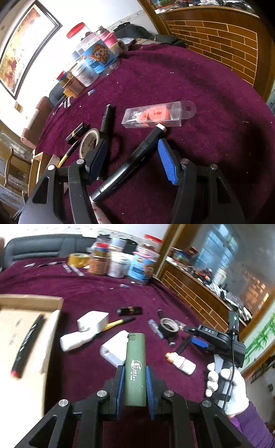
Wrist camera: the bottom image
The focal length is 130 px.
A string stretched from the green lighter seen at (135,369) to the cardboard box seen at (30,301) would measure 26.1 centimetres.
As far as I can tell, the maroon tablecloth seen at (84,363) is 19.2 centimetres from the camera.
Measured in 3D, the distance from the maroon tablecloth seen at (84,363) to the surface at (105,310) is 16.2 centimetres.
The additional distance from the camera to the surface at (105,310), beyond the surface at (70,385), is 15.4 centimetres.
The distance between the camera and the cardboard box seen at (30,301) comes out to 19.0 centimetres.
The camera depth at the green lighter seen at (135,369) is 11.2 centimetres.
